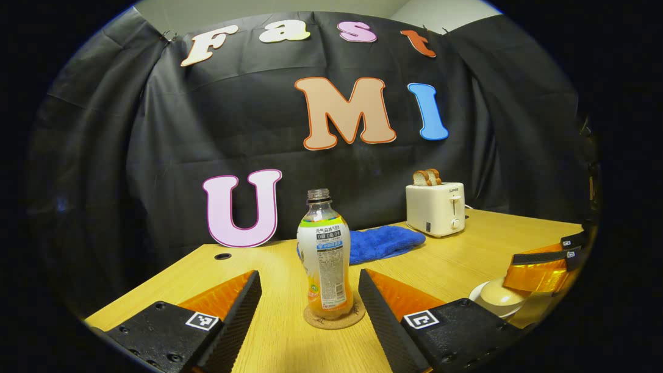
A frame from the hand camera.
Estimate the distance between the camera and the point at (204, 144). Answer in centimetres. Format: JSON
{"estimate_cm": 56.7}
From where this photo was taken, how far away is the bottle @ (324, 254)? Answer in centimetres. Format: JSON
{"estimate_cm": 19.0}
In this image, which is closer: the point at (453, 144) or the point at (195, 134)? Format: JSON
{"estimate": "point at (195, 134)"}
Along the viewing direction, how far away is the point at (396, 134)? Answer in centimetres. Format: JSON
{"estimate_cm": 68.9}
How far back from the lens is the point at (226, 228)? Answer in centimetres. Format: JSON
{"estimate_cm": 56.8}
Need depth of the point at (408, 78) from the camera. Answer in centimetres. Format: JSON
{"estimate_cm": 70.2}
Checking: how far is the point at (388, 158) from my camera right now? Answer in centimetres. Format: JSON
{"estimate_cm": 68.6}
